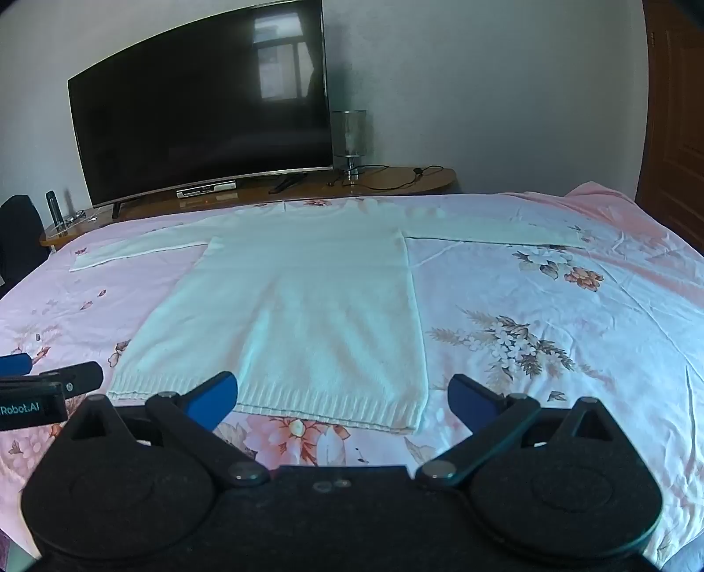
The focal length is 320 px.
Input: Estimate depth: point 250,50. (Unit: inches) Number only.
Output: 35.1
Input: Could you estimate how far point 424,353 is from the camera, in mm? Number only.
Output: 344
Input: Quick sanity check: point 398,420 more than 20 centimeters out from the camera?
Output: Yes.
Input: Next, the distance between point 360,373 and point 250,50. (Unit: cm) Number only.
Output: 117.0
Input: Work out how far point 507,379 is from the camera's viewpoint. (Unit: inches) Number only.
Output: 12.0
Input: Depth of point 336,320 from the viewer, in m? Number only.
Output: 0.394
